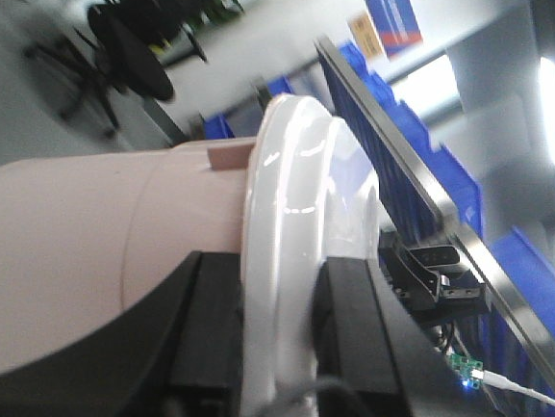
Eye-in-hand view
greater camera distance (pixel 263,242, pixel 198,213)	Pixel 198,213.
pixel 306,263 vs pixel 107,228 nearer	Pixel 306,263.
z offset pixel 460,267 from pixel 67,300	34.0cm.
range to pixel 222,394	7.7cm.
